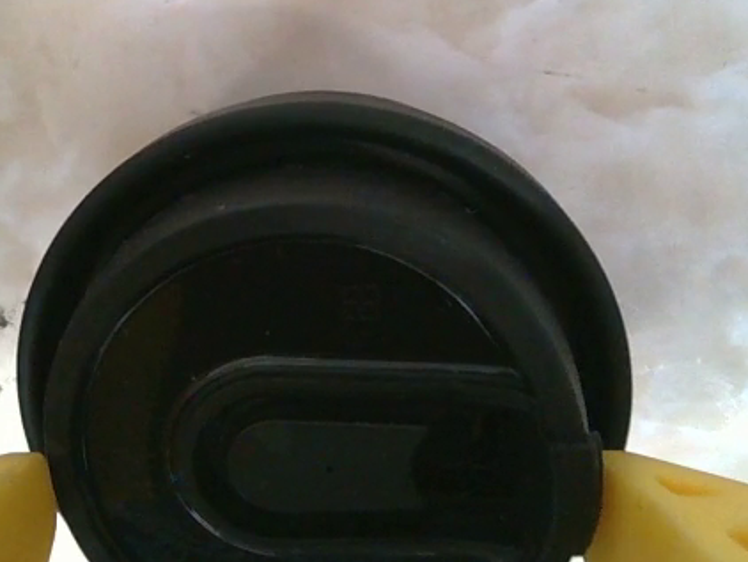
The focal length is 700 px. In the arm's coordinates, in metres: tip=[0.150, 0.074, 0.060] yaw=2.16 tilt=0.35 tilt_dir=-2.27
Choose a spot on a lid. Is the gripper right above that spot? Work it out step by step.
Lid: at (321, 376)
Going straight down, the gripper lands at: (317, 487)
Offset right in the picture: about 0.001 m
Offset up in the picture: about 0.018 m
Picture right, in the arm's axes = (cos(yaw), sin(yaw)) = (cos(2.16), sin(2.16)) = (-0.556, 0.831)
Picture up, in the arm's axes = (-sin(yaw), cos(yaw)) = (-0.831, -0.556)
Move = offset right * picture right + offset up * picture up = 0.001 * (-0.556, 0.831) + 0.018 * (-0.831, -0.556) = (-0.016, -0.009) m
New position = tip + move = (0.150, 0.074) + (-0.016, -0.009) = (0.134, 0.065) m
Distance to move = sqrt((-0.016)^2 + (-0.009)^2) = 0.018 m
Lined up (within 0.02 m)? 0.018 < 0.02, so yes
